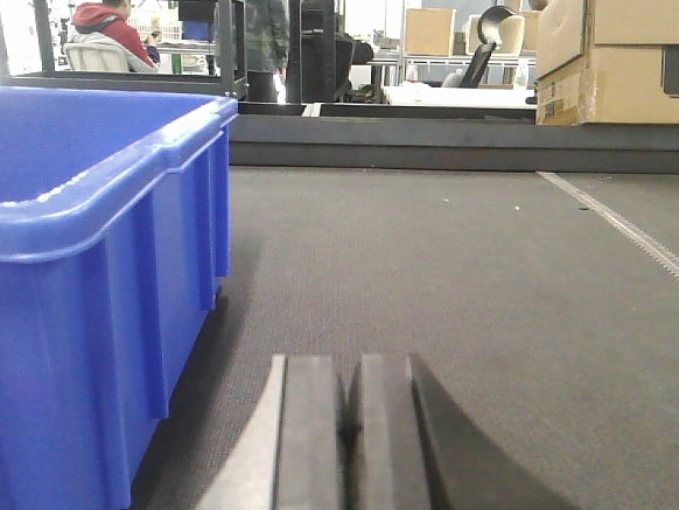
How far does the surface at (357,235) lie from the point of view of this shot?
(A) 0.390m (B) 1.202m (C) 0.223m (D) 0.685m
(D)
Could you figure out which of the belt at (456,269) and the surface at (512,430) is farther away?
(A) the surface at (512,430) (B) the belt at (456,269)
(B)
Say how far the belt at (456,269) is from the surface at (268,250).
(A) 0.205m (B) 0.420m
(A)
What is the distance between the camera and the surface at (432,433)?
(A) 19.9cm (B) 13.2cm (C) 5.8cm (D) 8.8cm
(D)
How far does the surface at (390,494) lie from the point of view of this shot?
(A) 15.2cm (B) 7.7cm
(B)
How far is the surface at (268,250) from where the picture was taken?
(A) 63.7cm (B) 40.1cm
(A)
